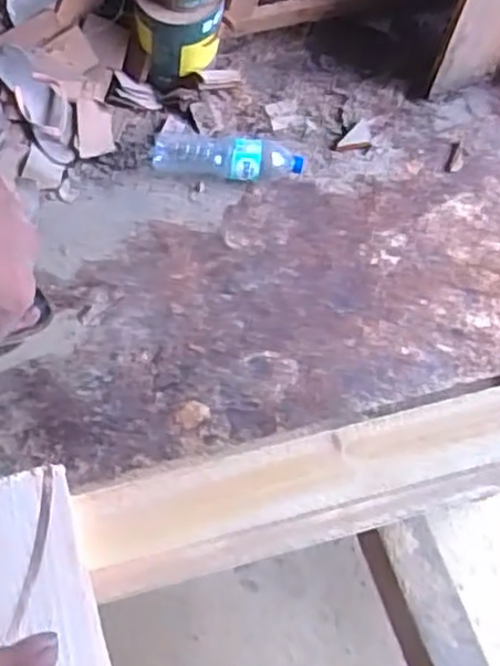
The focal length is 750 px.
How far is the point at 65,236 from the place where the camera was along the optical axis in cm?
135.9

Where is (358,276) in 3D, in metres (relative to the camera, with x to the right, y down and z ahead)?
(0.191, -0.110, 1.441)

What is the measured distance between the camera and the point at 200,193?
143.8cm

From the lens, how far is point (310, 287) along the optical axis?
1413 millimetres

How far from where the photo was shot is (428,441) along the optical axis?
36.4 centimetres

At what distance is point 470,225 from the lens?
152.7cm

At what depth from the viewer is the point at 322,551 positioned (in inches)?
50.26

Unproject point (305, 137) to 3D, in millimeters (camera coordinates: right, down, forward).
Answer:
(104, -398, 1522)

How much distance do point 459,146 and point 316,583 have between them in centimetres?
89.3

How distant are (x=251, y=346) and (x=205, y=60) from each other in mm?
571

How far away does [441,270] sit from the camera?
4.875 ft

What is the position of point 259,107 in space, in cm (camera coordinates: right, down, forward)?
(1.3, -46.4, 152.5)

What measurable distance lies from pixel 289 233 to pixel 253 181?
121mm

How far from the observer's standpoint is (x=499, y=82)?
1.641m

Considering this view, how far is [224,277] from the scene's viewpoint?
1.385m
